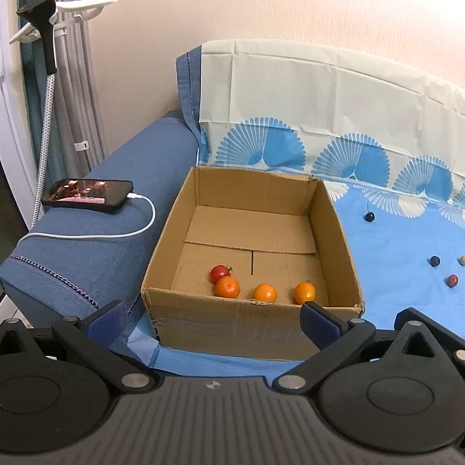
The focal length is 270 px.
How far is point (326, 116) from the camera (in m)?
0.671
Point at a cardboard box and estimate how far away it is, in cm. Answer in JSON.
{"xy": [273, 226], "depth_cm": 56.3}
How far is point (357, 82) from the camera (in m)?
0.601
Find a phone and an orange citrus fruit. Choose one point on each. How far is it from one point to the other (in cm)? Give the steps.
Phone: at (106, 196), depth ≈ 39.4 cm
Orange citrus fruit: at (227, 286), depth ≈ 40.1 cm
Offset across the image ≈ 23.7 cm
Depth offset = 40.1 - 39.4 = 0.7 cm
Distance = √(offset across the image² + depth offset²) = √(23.7² + 0.7²) = 23.7 cm
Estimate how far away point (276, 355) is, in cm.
35.6
